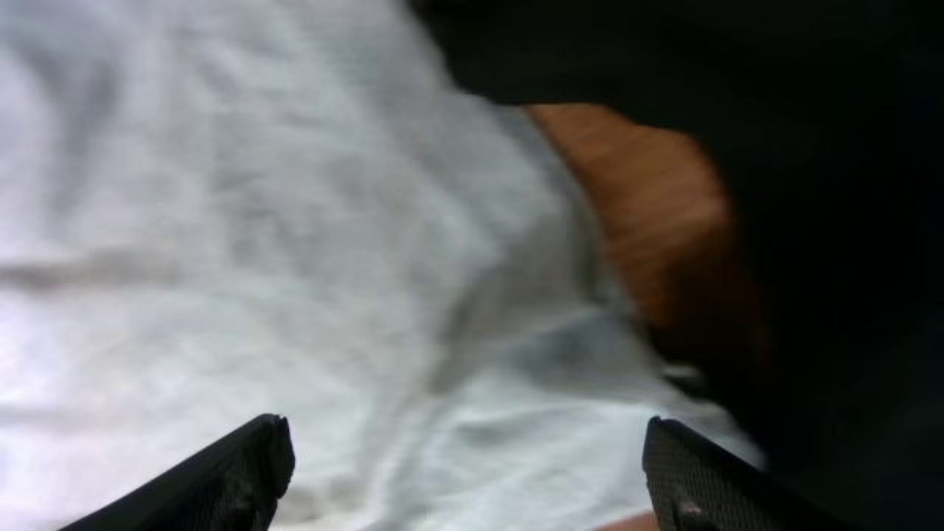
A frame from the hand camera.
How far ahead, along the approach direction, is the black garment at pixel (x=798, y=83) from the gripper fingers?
1.2 cm

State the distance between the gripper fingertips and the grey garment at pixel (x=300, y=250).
6.1 cm

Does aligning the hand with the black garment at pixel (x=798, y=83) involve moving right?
yes

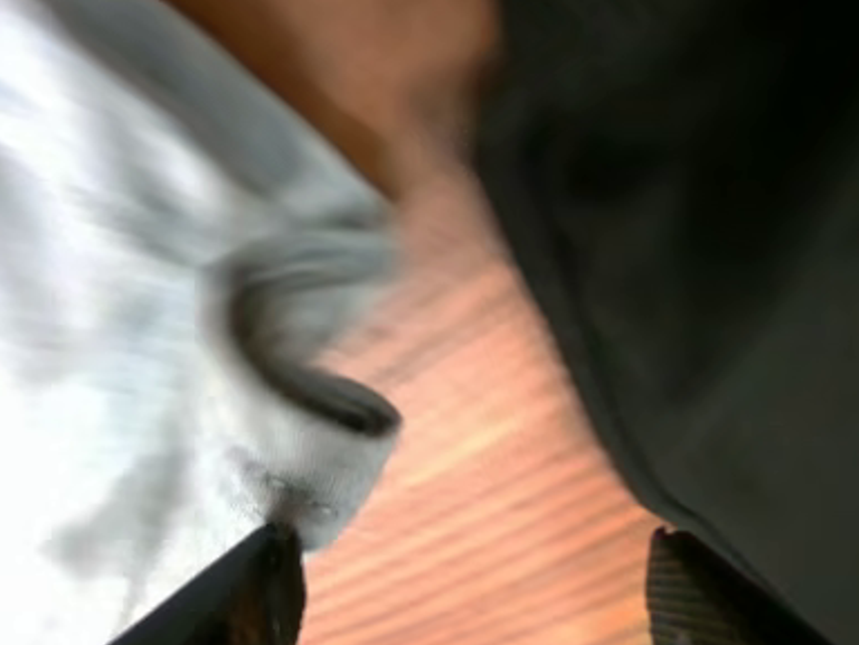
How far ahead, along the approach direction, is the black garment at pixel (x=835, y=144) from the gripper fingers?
3.5 cm

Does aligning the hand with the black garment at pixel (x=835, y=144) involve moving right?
yes

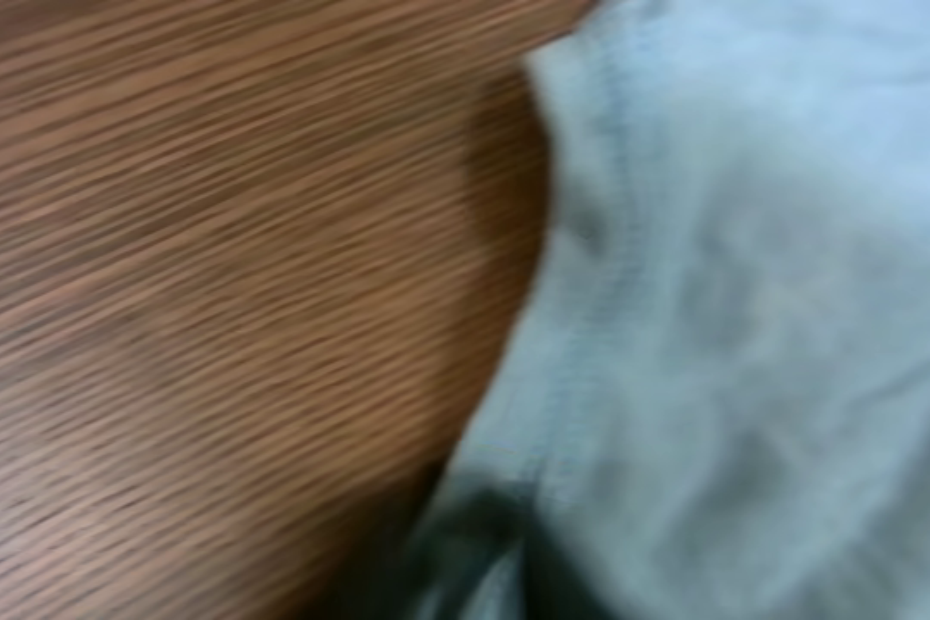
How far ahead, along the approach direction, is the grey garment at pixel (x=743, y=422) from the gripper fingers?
2.5 cm

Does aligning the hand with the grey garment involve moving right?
yes

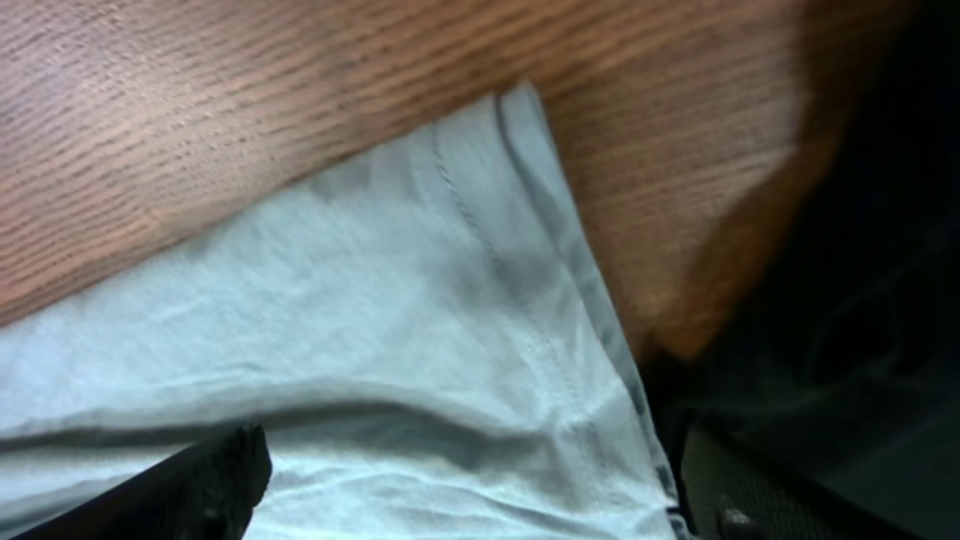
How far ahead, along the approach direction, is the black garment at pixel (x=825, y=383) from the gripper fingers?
2.2 cm

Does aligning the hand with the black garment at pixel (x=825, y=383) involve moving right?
yes

